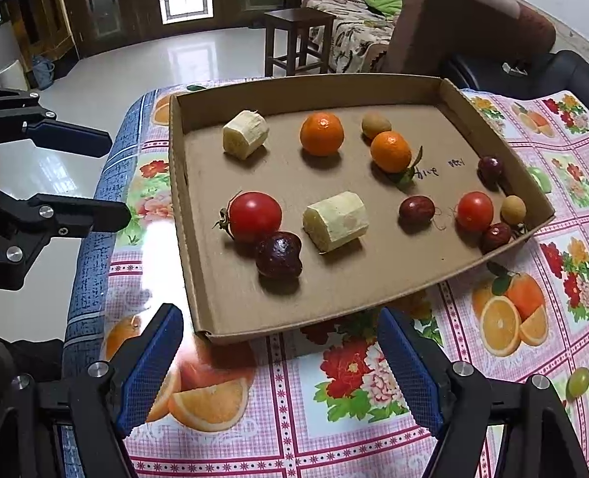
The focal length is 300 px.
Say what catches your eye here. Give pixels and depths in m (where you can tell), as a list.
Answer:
- tray (192, 233)
- peeled chunk (335, 221): 0.178 m
- tomato (254, 216): 0.175 m

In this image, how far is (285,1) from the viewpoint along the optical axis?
2.325 meters

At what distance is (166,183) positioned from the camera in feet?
0.717

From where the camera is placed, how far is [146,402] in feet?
0.242

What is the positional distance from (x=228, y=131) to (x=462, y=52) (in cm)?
143.9

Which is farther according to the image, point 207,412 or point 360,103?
point 360,103

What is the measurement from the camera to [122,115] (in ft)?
5.059

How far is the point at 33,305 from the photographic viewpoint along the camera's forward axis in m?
0.847

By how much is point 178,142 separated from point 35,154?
1.940 metres

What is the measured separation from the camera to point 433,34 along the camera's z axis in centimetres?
99.5

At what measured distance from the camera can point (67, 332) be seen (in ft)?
0.499

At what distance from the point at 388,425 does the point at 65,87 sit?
9.688 feet

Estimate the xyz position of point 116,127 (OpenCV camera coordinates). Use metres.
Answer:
(-1.048, -0.655, 1.473)

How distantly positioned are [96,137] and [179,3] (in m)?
3.046

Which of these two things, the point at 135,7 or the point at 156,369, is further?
the point at 135,7

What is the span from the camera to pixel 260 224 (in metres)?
0.176

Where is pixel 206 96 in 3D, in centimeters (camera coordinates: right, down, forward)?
(-7.6, -12.4, 23.6)

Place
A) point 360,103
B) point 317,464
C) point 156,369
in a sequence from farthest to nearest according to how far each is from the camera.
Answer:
point 360,103
point 317,464
point 156,369
